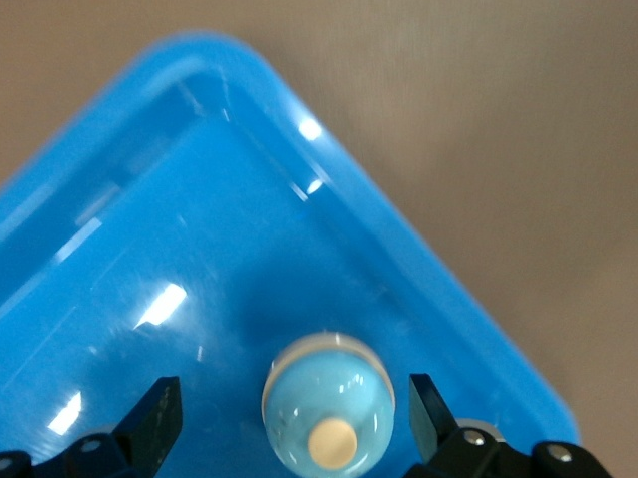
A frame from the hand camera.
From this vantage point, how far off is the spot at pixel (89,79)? 0.18 meters.
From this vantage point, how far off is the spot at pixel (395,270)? 0.17 meters.
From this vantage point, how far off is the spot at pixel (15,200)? 0.15 meters.
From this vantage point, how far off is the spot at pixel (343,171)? 0.16 meters.
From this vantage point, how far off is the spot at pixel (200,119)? 0.18 meters.
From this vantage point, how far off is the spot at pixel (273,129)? 0.16 meters.
